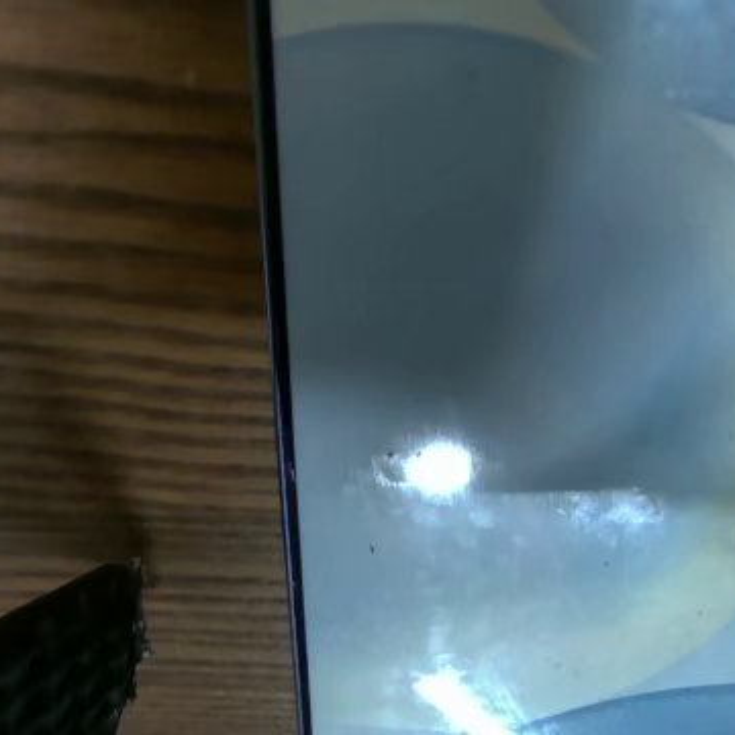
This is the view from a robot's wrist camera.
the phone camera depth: 7 cm
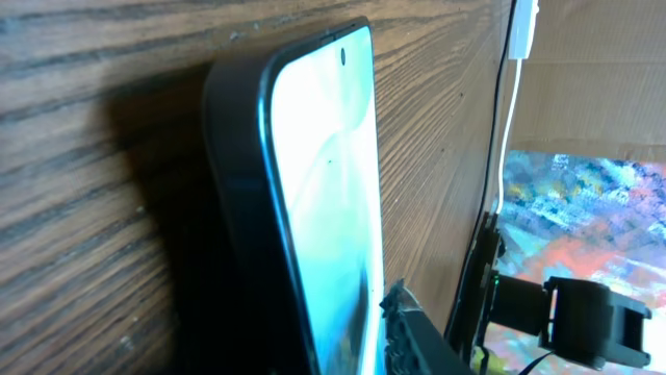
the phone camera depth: 5 cm
